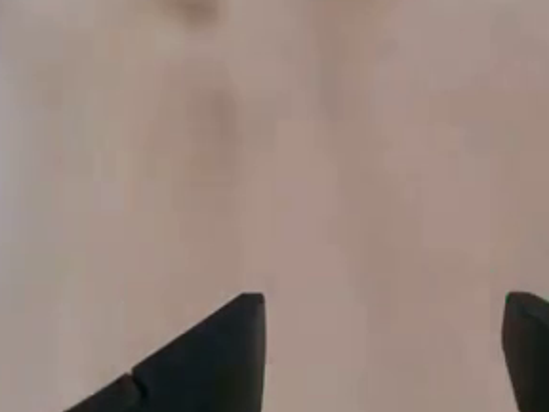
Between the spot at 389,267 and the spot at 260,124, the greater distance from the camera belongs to the spot at 260,124.
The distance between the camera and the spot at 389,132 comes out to 28.2 centimeters.
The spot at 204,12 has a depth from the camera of 36.2 centimeters.
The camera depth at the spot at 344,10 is 33.7 centimeters.
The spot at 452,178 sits 26.0 centimeters from the camera.
